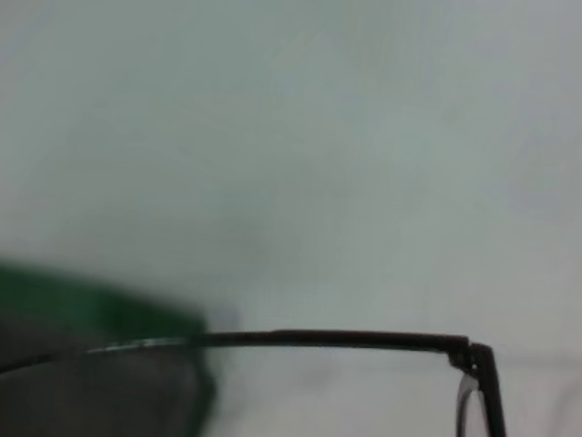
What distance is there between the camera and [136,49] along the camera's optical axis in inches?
21.03

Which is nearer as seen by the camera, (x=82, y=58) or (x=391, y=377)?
(x=391, y=377)

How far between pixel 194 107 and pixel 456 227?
176 millimetres

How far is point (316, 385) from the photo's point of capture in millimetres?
357

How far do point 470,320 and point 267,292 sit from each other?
95 mm

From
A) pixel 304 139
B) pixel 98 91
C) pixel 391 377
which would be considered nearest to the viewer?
pixel 391 377

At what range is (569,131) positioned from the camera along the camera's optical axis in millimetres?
374

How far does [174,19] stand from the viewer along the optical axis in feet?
1.75

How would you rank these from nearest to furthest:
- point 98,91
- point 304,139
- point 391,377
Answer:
point 391,377, point 304,139, point 98,91

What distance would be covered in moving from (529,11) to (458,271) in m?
0.14

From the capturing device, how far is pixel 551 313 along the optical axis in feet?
1.11

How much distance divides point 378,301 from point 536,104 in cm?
10.9

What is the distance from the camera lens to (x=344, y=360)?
358 millimetres

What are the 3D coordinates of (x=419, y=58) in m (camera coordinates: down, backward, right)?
(-0.077, -0.433, 0.062)

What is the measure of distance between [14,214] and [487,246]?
0.894 feet

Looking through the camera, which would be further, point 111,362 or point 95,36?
point 95,36

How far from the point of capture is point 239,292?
0.41 m

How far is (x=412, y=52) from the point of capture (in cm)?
43.6

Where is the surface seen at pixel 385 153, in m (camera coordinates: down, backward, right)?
(-0.030, -0.413, 0.044)

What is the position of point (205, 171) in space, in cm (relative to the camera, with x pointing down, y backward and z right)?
(-2.4, -45.9, -4.4)

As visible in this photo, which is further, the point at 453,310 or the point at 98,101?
the point at 98,101

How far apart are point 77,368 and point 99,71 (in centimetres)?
21.3

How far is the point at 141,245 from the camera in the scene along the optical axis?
1.461ft
